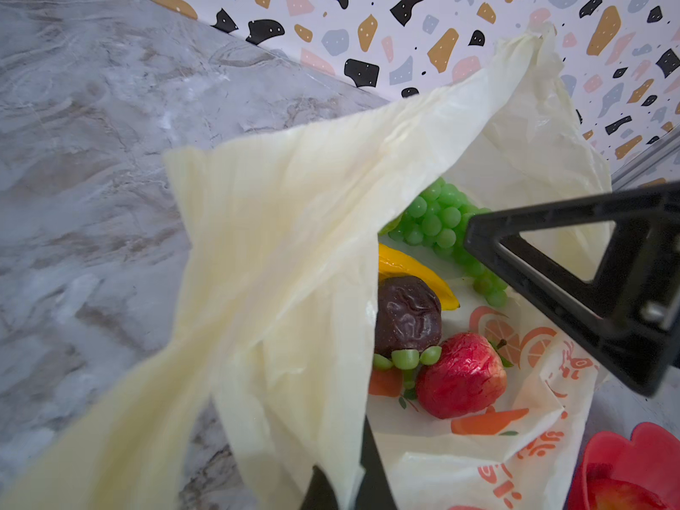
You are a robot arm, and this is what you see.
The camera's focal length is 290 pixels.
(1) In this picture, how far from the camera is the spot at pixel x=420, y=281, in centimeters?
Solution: 19.8 centimeters.
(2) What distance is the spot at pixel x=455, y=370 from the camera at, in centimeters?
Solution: 17.7 centimeters.
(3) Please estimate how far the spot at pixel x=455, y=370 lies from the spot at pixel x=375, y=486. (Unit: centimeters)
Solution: 13.5 centimeters.
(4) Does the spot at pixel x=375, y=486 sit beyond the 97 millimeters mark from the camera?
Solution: No.
